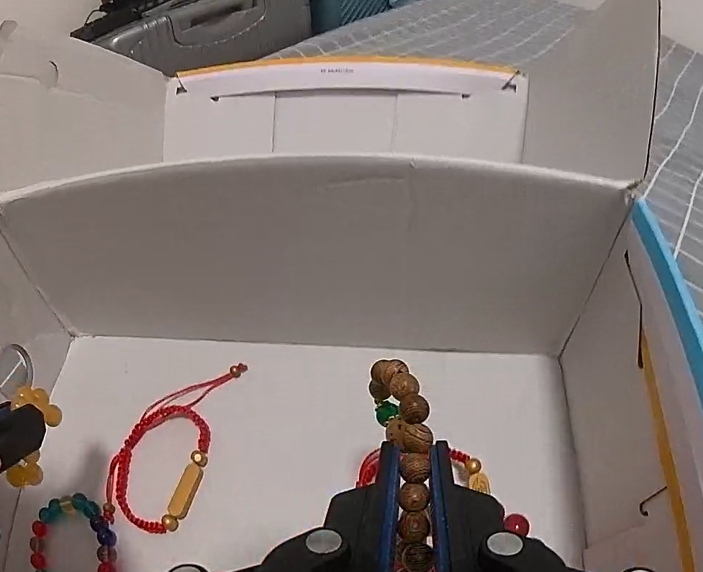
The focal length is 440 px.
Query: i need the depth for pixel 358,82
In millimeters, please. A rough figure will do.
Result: Estimated at 376 mm.
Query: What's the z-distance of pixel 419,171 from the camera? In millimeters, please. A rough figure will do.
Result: I'd estimate 168 mm.
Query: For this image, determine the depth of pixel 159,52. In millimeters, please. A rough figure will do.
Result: 631 mm or so.
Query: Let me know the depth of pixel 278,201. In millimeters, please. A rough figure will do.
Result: Close to 186 mm.
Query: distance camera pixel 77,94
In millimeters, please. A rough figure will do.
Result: 266 mm.
